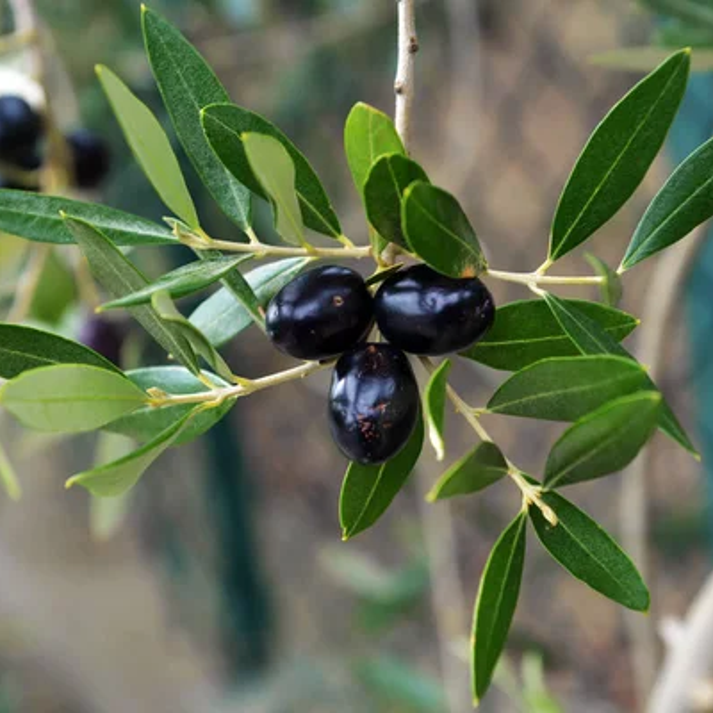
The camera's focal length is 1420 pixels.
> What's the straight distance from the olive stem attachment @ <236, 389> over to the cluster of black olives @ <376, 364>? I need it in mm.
Approximately 26 millimetres.
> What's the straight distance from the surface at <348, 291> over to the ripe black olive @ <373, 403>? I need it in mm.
Approximately 19 millimetres.
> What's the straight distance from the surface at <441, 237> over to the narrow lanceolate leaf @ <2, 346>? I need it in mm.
Approximately 76 millimetres.
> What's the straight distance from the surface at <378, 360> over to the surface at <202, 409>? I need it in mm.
Approximately 32 millimetres.
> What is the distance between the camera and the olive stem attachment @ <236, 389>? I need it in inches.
It's about 9.1 inches away.
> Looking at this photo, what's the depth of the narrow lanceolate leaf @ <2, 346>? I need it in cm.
Depth: 22.7 centimetres.
